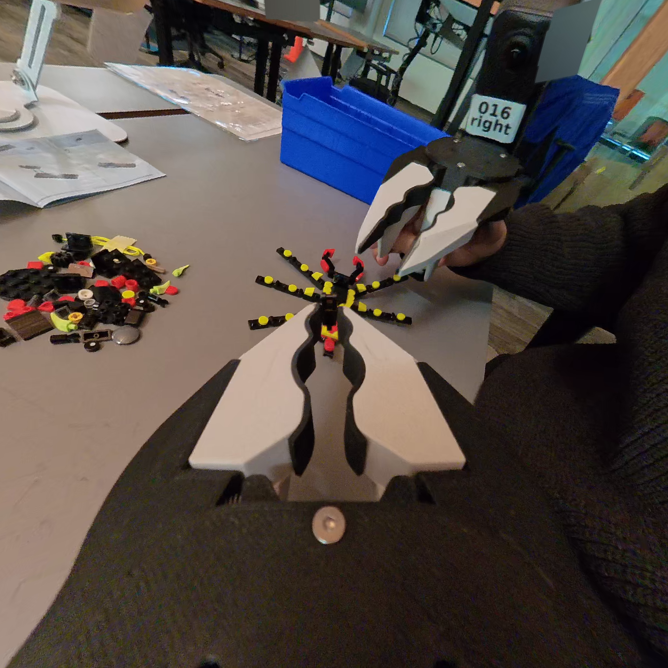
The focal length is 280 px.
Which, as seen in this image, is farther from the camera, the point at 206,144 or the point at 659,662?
the point at 206,144

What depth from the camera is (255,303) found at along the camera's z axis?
0.850ft

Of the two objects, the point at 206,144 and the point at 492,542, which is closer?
the point at 492,542

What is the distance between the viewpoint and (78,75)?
44.1 centimetres

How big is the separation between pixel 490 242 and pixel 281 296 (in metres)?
0.207

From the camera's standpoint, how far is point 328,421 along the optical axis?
8.21 inches

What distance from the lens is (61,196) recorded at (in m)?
0.262

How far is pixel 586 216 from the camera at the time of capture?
29.7 cm

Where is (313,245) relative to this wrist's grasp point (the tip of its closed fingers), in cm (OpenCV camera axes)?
(-2.6, -9.5, 19.5)

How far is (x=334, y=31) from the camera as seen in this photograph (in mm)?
2903

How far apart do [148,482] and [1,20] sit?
14.076 feet

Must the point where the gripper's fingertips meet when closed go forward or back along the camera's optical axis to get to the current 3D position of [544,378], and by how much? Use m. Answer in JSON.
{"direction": "forward", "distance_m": 0.105}

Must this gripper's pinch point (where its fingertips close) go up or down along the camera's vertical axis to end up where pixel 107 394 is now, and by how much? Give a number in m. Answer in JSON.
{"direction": "down", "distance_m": 0.052}

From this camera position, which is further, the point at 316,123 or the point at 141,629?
the point at 316,123

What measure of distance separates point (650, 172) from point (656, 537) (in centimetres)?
491.0

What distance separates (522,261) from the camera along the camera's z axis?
1.006ft

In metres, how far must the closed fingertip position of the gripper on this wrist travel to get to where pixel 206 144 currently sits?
0.439

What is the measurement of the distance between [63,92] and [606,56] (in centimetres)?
568.9

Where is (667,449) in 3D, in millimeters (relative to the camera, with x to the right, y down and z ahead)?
(174, 60, 147)

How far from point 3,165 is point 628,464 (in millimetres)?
540

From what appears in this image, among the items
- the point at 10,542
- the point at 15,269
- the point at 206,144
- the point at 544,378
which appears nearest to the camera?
the point at 10,542

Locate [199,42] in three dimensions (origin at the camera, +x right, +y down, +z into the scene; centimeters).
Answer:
(-110.9, -239.9, 230.5)

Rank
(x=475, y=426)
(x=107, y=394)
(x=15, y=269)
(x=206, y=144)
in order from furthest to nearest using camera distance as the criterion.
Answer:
(x=206, y=144) → (x=15, y=269) → (x=107, y=394) → (x=475, y=426)

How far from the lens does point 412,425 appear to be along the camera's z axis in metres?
0.073

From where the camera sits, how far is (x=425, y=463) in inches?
2.54

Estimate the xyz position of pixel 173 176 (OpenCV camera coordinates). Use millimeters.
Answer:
(-199, -194, 347)

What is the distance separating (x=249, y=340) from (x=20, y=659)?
0.198 meters
